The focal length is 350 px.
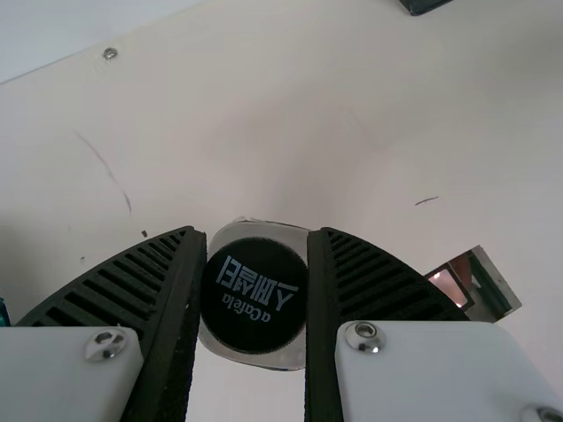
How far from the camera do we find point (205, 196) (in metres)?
0.318

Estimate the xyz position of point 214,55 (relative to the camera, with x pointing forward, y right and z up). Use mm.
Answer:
(362, -71, 165)

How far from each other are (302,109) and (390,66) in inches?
4.19

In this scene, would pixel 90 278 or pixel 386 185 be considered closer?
pixel 90 278

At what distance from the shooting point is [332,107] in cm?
34.4

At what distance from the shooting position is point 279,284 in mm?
111

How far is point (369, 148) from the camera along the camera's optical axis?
332 mm

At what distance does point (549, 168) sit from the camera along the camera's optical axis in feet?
1.070

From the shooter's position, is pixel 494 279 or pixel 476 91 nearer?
pixel 494 279

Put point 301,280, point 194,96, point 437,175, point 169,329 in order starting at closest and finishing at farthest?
point 169,329
point 301,280
point 437,175
point 194,96

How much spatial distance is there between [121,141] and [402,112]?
10.94 inches

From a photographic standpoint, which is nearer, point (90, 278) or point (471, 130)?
point (90, 278)

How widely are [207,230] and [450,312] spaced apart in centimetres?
25.1

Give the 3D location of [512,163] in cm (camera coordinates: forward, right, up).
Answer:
(32.7, 22.0, 4.5)

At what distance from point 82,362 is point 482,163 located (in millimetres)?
357

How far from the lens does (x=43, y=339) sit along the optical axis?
6.7 centimetres

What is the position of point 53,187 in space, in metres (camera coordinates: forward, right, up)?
(0.321, -0.214, 0.022)

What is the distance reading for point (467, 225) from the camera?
0.310 m

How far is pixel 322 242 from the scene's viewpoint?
11.5 centimetres

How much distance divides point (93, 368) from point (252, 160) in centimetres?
27.8

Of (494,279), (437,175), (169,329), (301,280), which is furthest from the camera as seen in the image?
(437,175)

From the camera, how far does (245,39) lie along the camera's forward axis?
0.368 metres

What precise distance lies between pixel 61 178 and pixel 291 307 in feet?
1.005
